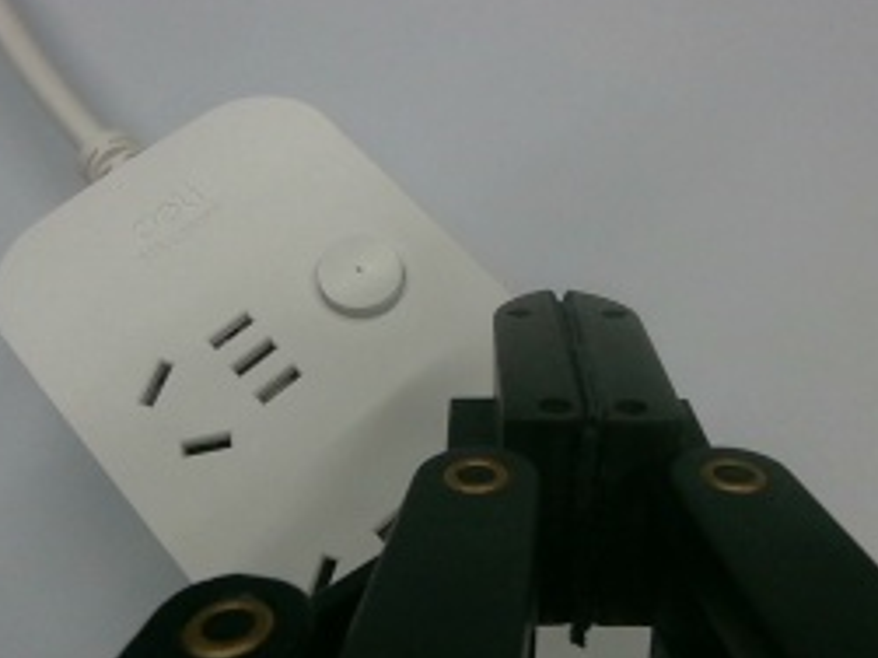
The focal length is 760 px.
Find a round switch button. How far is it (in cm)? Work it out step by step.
Position in the image: (358, 274)
Endpoints: (316, 278), (404, 278)
Size in pixels = 404 − 316 = 88 px
Real size ≈ 1.4 cm
Depth = focal length × real size / size in pixels = 760 × 1.4 / 88 = 12.1 cm
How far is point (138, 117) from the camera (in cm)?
17.9
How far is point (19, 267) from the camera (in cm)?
12.6
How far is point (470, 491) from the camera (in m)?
0.075
